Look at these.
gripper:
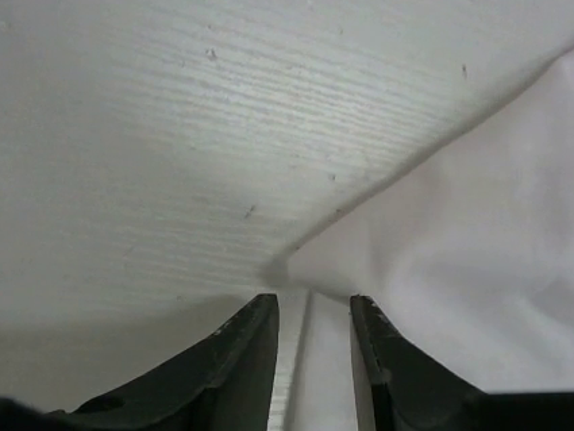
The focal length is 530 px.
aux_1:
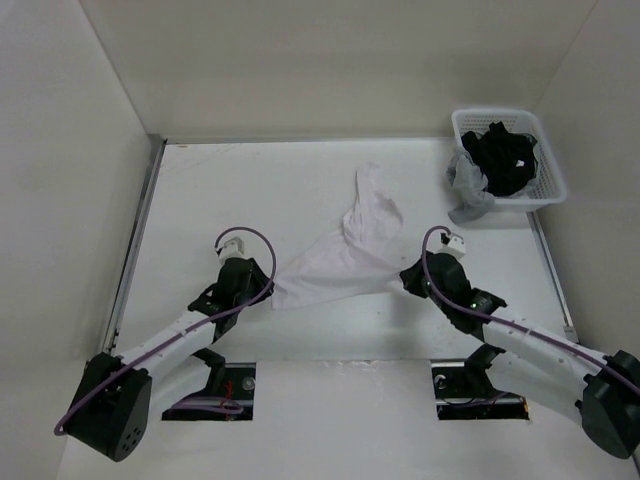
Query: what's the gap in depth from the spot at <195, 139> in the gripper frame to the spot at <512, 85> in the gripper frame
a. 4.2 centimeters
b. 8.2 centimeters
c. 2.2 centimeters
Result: a
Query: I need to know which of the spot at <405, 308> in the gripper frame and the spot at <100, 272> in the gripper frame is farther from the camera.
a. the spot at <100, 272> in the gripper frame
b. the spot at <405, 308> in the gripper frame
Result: b
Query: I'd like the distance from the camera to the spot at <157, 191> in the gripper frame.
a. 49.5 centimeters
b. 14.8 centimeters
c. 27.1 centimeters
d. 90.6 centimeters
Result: b
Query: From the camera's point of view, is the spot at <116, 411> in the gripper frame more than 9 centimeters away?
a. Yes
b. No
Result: b
